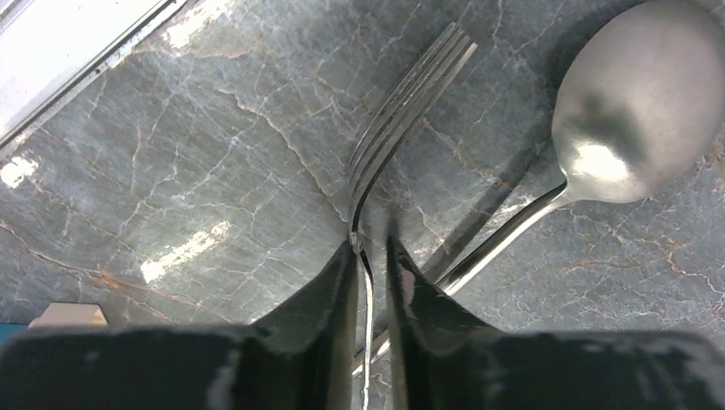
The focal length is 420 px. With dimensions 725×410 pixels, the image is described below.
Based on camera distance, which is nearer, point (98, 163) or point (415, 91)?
point (415, 91)

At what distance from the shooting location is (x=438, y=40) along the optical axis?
0.105 meters

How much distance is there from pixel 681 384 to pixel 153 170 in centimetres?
14.0

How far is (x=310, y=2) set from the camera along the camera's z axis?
103 mm

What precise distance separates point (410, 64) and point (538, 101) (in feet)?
0.125

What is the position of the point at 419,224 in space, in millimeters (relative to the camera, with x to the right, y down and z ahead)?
(20, 7, 144)

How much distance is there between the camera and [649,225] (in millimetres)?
141

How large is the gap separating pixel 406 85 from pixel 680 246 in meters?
0.118

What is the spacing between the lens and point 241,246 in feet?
0.504

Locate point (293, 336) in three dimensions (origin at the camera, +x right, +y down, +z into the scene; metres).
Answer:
(-0.012, 0.022, 0.072)

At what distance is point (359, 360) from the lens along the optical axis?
0.622 feet

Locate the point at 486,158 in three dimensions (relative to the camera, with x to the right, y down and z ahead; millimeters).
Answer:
(38, -14, 128)

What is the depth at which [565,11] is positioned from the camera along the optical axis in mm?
101

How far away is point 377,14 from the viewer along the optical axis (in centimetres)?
10.4

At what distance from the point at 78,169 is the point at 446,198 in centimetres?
11.9

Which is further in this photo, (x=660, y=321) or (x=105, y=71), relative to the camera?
(x=660, y=321)

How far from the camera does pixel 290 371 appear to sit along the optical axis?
0.044m

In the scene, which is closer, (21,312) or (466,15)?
(466,15)

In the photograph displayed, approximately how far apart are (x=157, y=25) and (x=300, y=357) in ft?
0.332

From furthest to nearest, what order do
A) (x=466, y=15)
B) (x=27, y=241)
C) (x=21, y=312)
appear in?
1. (x=21, y=312)
2. (x=27, y=241)
3. (x=466, y=15)

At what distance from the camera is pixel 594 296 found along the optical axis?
163 mm

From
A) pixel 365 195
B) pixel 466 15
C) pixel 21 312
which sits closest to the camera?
pixel 466 15

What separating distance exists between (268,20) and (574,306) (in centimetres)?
15.4
